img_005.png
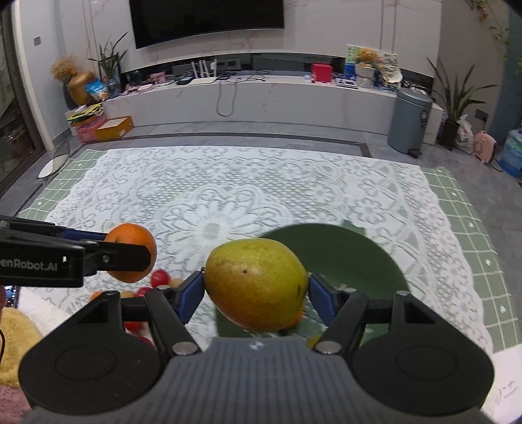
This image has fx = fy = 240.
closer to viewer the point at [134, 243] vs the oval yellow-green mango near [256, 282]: the oval yellow-green mango near [256, 282]
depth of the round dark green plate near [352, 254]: 27.5 cm
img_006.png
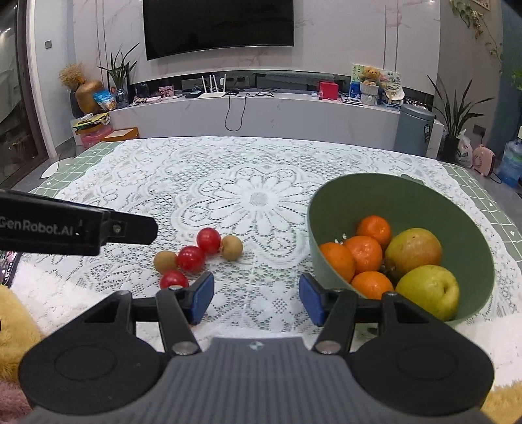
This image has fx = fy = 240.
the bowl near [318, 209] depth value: 23.3 cm
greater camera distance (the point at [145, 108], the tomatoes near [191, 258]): the point at [145, 108]
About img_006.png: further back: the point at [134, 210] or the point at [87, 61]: the point at [87, 61]
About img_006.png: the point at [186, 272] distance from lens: 25.2 cm
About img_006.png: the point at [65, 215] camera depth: 7.4 cm
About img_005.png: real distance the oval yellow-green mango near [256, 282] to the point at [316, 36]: 186.7 cm
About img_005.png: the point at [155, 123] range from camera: 182.0 cm
